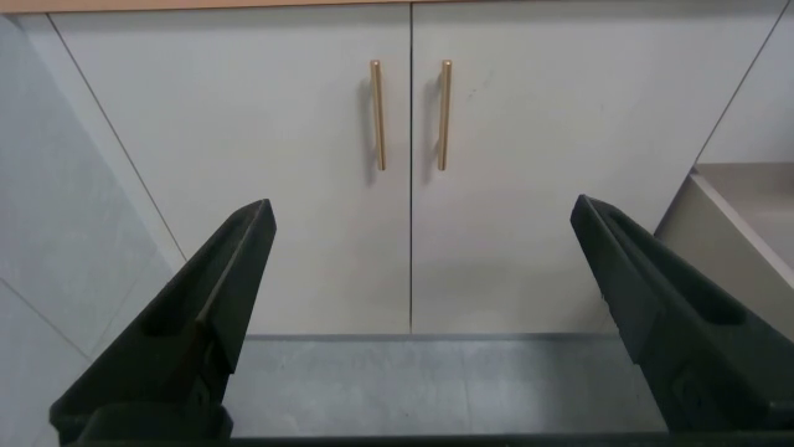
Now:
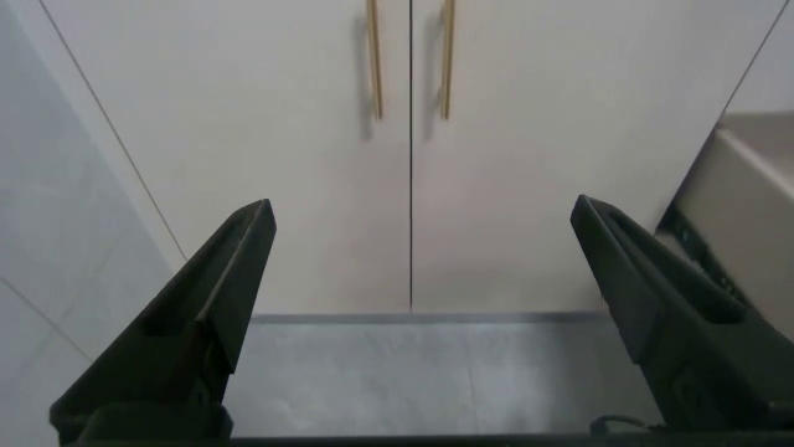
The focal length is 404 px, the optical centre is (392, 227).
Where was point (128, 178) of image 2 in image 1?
[150, 214]
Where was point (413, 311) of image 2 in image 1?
[413, 330]
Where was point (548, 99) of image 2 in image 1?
[537, 150]
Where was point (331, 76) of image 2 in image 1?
[339, 130]
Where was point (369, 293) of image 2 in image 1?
[371, 315]
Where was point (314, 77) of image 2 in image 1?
[323, 131]
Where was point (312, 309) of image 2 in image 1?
[317, 329]
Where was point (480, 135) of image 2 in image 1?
[475, 180]
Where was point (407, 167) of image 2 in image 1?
[407, 206]
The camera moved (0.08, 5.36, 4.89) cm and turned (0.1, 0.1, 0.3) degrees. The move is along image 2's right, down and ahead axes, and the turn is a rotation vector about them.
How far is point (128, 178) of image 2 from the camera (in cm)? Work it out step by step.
Match in image 1: (150, 214)
Lens distortion: small
Without the rotation = (150, 214) rotated by (-0.1, -0.1, -0.3) degrees = (149, 216)
Disparity in y = 216 - 178 = 38 px
Pixels from centre = 216 - 227 = -11 px
Depth = (focal length * move down - pixels from centre * move ahead) / disparity = (404 * 5.36 - (-11) * 4.89) / 38 = (2165.44 - (-53.79)) / 38 = 2219.23 / 38 = 58.4 cm
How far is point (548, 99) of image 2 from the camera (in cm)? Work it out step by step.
Match in image 1: (537, 150)
Lens distortion: small
Without the rotation = (537, 150) rotated by (-0.1, -0.1, -0.3) degrees = (536, 150)
Disparity in y = 150 - 99 = 51 px
Pixels from centre = 150 - 227 = -77 px
Depth = (focal length * move down - pixels from centre * move ahead) / disparity = (404 * 5.36 - (-77) * 4.89) / 51 = (2165.44 - (-376.53)) / 51 = 2541.97 / 51 = 49.8 cm
